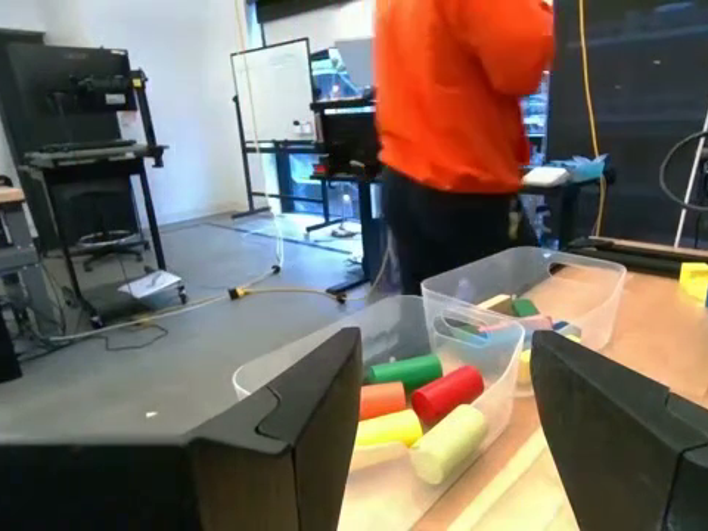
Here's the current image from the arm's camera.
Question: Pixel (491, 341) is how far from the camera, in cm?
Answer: ~39.0 centimeters.

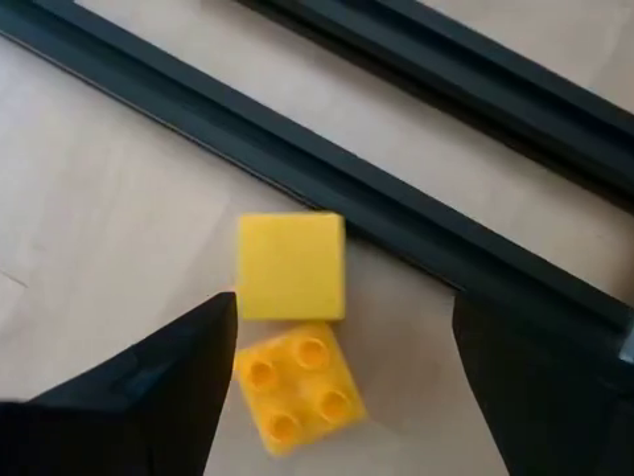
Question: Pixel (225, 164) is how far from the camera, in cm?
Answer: ~15.8 centimeters.

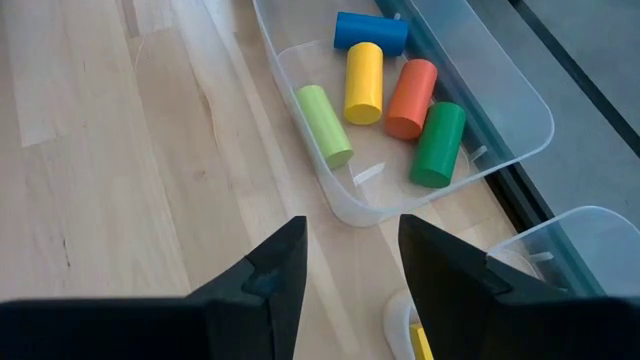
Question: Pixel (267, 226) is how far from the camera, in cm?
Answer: ~24.3 centimeters.

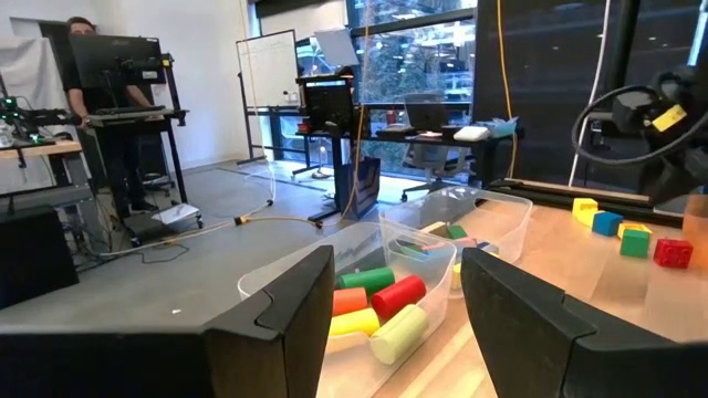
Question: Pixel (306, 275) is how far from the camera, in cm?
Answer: ~8.4 centimeters.

